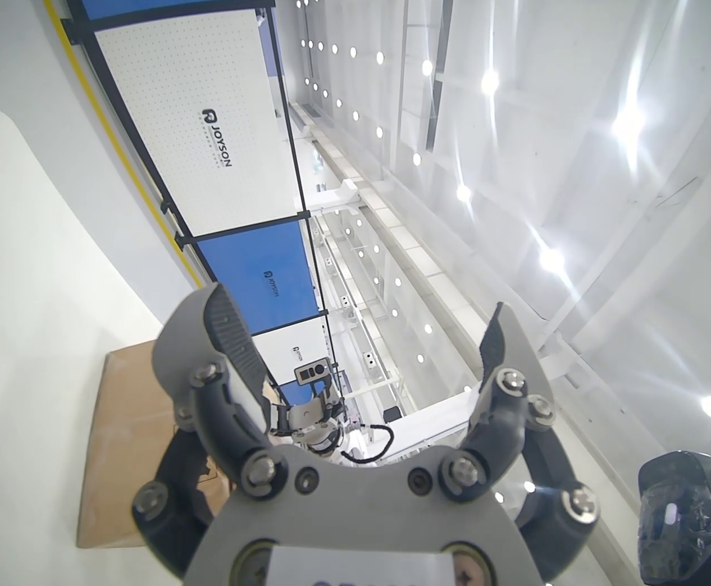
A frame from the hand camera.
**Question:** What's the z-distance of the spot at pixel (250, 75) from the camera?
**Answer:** 1.8 m

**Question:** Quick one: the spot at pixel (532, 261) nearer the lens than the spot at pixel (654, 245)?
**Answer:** no

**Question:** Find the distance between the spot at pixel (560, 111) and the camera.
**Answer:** 4.1 m

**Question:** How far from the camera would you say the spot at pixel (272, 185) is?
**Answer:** 2.3 m

